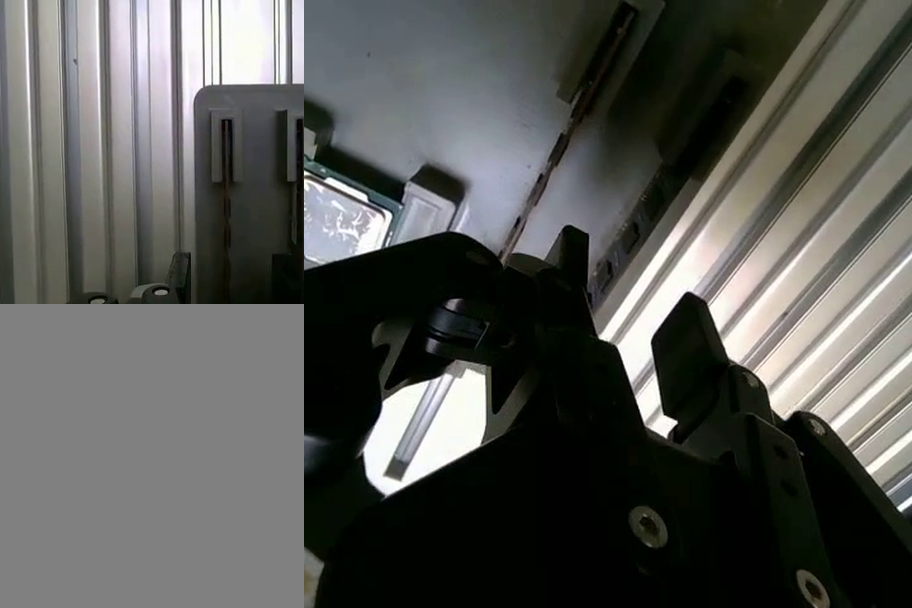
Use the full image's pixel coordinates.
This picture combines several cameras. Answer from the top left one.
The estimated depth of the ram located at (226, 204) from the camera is 19 cm.
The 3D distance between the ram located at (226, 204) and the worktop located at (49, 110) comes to 11 cm.
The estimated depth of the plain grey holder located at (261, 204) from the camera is 19 cm.
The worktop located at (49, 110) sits 21 cm from the camera.
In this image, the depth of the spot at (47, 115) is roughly 21 cm.
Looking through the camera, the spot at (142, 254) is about 21 cm away.
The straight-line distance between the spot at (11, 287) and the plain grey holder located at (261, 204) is 15 cm.
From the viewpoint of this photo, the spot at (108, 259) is 21 cm away.
